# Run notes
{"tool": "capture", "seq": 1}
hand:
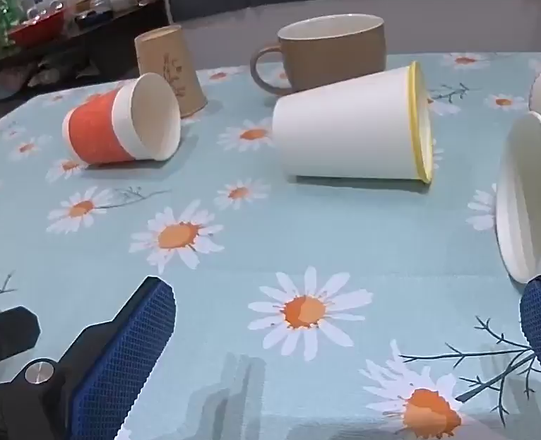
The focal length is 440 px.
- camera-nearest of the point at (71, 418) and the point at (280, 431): point at (71, 418)
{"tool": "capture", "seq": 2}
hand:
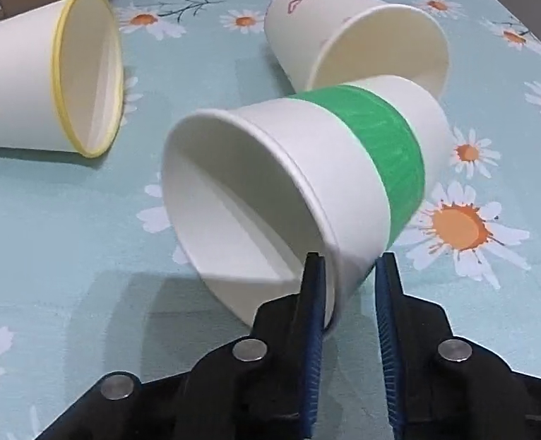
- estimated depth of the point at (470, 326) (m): 0.149
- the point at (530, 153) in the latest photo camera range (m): 0.212
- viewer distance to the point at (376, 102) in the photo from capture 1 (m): 0.228
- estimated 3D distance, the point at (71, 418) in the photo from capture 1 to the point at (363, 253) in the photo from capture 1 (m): 0.174
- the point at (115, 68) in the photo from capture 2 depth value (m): 0.200
